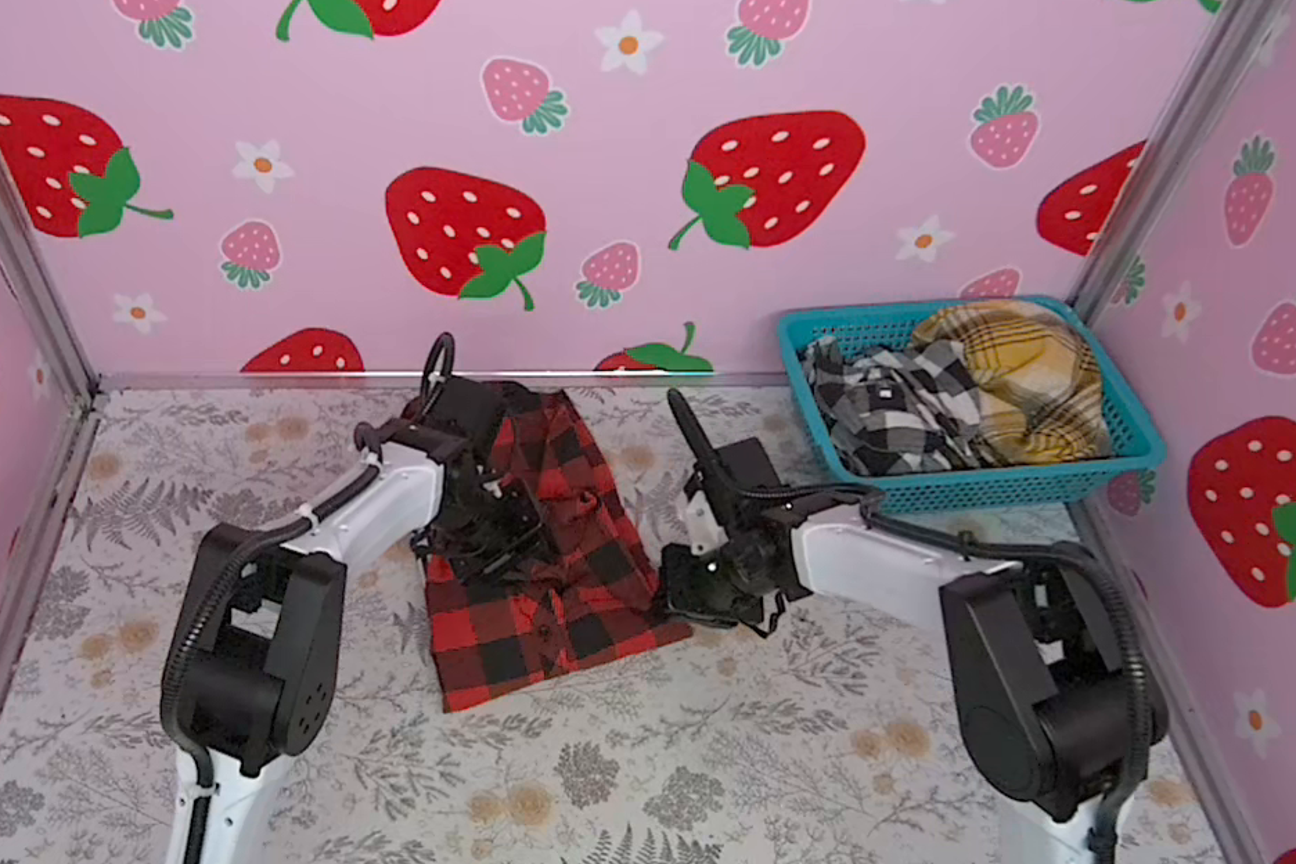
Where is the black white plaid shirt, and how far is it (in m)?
(914, 409), 1.077 m
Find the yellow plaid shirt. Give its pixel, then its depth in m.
(1040, 392), 1.092 m
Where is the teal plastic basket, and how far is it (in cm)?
(983, 402), 110.4 cm
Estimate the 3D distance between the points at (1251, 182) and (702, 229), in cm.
50.5
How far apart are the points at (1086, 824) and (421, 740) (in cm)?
55.2
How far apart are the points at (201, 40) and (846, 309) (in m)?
0.74
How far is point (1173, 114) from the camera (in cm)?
99.1
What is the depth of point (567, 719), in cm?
95.7
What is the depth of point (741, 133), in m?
1.05
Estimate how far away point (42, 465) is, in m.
1.21
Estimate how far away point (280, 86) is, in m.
0.97
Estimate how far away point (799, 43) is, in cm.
95.1
